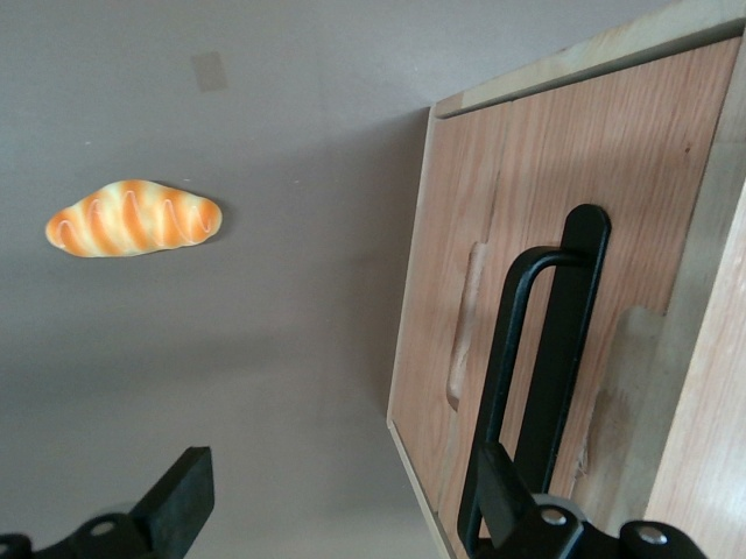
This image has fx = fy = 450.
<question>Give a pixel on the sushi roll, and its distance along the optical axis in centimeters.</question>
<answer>I can't tell, because I don't see any sushi roll.</answer>
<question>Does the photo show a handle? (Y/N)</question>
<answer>Y</answer>
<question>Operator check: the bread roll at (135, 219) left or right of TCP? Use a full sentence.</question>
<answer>Relative to the gripper, the bread roll at (135, 219) is on the left.</answer>
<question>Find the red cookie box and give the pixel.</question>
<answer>No red cookie box in view, so I can't say.</answer>
